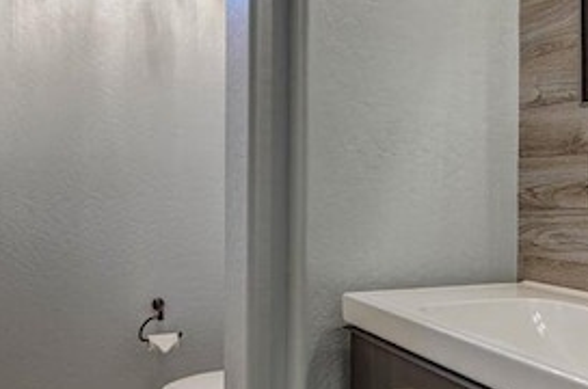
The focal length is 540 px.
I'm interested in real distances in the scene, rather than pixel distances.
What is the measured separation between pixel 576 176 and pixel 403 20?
54 centimetres

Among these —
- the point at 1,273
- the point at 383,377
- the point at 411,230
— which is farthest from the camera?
the point at 1,273

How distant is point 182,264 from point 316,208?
4.14ft

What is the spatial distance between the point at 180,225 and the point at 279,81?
1224mm

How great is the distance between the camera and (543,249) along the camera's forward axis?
4.71 ft

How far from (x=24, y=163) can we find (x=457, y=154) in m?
1.60

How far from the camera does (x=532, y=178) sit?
57.7 inches

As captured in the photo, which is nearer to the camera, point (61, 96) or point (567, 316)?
point (567, 316)

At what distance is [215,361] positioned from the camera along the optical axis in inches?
93.3

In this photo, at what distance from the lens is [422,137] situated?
135 cm

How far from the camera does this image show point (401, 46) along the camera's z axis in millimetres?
1318

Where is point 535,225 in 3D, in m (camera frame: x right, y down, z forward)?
(0.58, 0.08, 1.46)

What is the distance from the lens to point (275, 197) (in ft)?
4.11

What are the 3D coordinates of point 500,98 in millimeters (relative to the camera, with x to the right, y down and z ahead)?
(498, -241, 1466)

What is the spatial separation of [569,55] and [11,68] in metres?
1.86

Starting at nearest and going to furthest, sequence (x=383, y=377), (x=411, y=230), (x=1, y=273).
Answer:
(x=383, y=377), (x=411, y=230), (x=1, y=273)

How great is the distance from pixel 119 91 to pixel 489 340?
1796 mm

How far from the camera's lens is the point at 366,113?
1269 mm

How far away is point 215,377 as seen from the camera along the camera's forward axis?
6.36 feet

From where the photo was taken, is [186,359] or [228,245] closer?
[228,245]

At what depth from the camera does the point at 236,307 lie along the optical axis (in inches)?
50.8

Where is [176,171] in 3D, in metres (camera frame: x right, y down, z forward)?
(-0.54, -0.10, 2.30)

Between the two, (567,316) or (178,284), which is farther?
(178,284)
